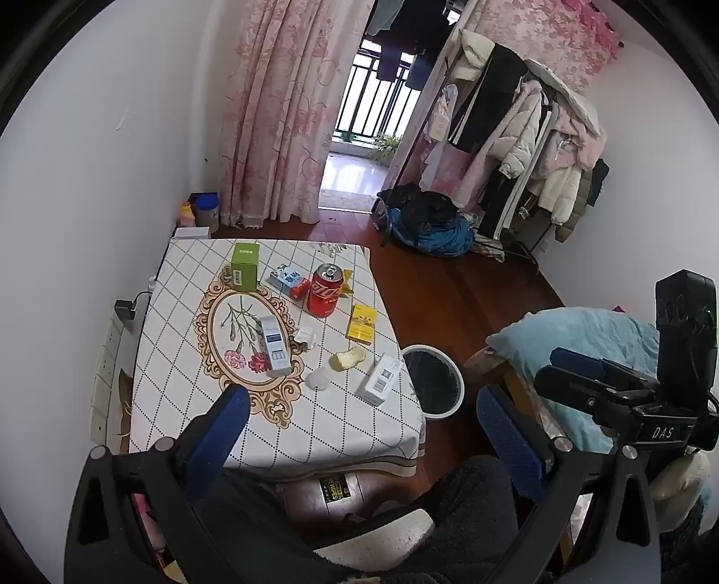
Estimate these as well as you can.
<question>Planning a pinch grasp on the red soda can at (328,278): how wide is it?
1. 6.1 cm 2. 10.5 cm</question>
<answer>1. 6.1 cm</answer>
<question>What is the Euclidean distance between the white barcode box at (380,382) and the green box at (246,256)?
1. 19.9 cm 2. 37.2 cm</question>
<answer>2. 37.2 cm</answer>
